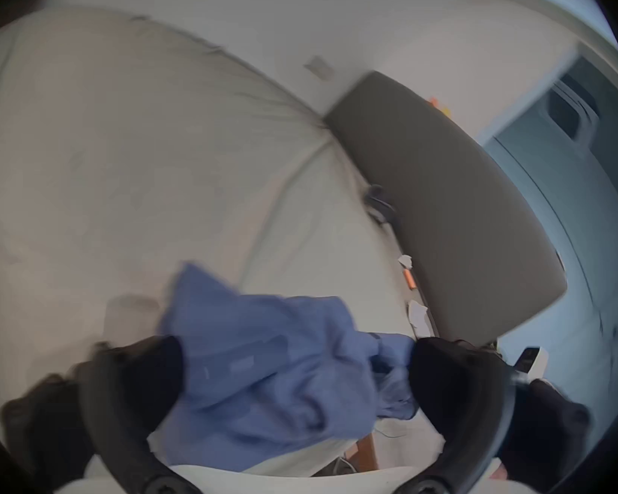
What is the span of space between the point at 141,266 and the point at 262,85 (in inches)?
40.32

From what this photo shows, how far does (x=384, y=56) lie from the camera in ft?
3.098

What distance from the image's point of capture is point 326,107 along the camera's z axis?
1.229 metres

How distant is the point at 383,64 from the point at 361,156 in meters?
0.763

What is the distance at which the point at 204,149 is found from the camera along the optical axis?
1.007ft

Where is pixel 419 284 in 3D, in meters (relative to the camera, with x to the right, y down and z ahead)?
(0.395, 0.139, 0.697)

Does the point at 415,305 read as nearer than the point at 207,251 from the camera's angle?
No

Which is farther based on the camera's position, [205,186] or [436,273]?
[436,273]

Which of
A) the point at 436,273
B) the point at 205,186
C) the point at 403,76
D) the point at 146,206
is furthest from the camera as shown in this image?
the point at 403,76

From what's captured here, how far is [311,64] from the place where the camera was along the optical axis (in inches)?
37.70

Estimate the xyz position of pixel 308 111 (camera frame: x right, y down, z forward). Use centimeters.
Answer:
(0.6, -81.9, 112.4)

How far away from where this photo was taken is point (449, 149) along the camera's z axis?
666 millimetres

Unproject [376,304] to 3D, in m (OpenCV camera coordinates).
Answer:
(0.148, 0.127, 0.442)

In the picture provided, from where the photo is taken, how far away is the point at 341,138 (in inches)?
44.02

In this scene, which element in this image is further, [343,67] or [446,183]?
[343,67]

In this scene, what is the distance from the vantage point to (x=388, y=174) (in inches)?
33.83

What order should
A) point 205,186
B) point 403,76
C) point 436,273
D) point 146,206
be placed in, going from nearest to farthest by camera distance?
point 146,206 → point 205,186 → point 436,273 → point 403,76

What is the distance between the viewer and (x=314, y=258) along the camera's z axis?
372 mm

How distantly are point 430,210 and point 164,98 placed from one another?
0.868m

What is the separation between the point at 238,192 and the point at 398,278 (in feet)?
1.734

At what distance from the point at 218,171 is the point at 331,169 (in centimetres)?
49.0

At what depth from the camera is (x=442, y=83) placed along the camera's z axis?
74.4 centimetres

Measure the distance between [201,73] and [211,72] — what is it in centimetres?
7.3
